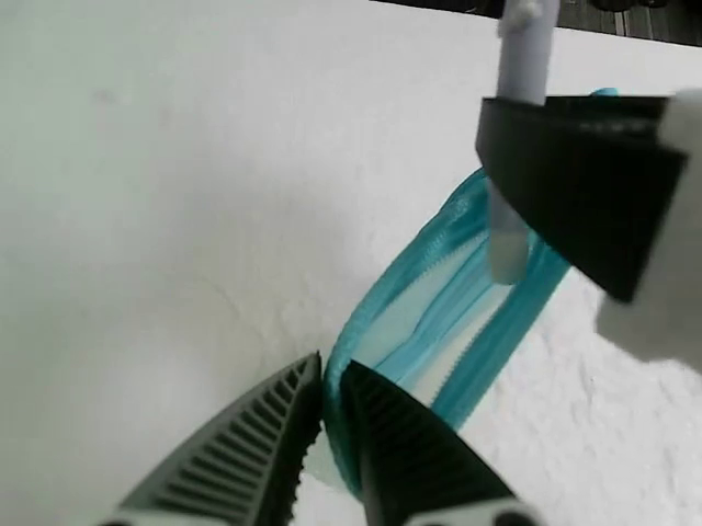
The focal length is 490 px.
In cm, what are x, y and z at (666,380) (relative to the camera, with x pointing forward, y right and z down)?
(32.9, 20.9, 7.6)

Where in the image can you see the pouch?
(440, 330)

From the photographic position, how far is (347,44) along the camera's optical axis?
1.414 feet

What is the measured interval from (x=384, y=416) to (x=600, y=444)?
0.269 m

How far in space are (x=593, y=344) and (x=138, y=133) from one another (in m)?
0.373

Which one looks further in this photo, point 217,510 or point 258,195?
point 258,195

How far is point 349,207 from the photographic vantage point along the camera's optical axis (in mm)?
373

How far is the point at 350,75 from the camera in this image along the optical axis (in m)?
0.419

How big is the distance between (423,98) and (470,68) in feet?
0.169

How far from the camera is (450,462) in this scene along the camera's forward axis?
0.298ft

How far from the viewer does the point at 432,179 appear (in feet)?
1.257

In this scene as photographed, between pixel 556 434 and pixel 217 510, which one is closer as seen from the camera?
pixel 217 510

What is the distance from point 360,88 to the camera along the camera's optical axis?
1.358 feet

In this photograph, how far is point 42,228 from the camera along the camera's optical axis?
363 millimetres

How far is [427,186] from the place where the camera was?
14.97 inches

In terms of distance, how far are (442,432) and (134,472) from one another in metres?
0.270

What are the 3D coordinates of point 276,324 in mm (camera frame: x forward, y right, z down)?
(338, -51, 41)

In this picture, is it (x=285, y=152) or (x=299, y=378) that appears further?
(x=285, y=152)
